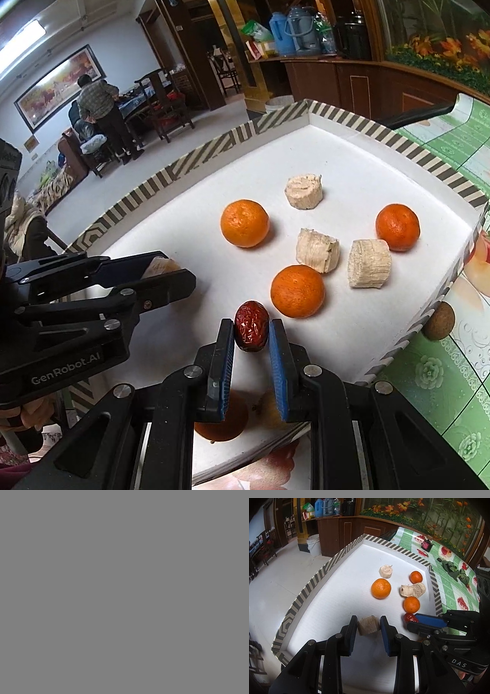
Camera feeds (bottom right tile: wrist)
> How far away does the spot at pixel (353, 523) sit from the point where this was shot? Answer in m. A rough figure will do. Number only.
1.00
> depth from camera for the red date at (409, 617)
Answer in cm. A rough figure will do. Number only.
14
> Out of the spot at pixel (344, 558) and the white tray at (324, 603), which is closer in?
white tray at (324, 603)
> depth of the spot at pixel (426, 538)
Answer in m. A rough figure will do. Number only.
0.42
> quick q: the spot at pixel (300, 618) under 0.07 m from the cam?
No.
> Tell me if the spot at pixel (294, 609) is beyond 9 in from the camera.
No.
